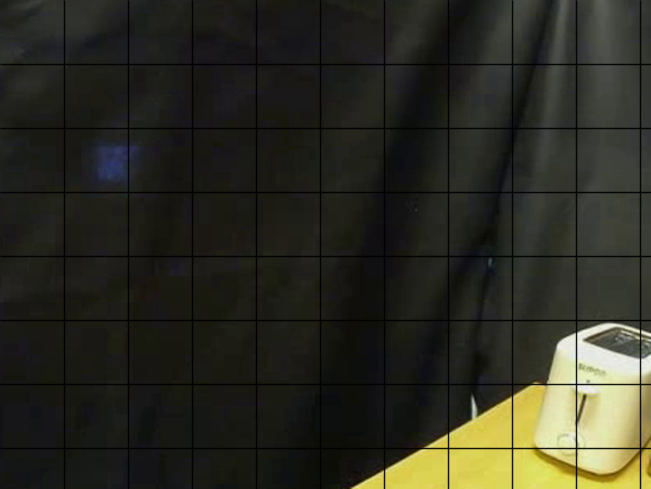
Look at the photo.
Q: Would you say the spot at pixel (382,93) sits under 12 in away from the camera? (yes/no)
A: No
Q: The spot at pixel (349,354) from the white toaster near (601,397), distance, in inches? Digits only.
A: 14.7
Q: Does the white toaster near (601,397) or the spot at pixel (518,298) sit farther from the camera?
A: spot at pixel (518,298)
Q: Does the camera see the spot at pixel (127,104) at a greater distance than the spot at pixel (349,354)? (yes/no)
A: No
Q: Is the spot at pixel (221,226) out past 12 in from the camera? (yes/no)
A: Yes
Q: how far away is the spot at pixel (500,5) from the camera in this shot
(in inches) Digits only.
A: 30.8
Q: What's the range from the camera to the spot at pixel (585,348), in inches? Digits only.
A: 20.4
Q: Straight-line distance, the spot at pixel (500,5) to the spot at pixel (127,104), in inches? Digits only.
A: 24.8
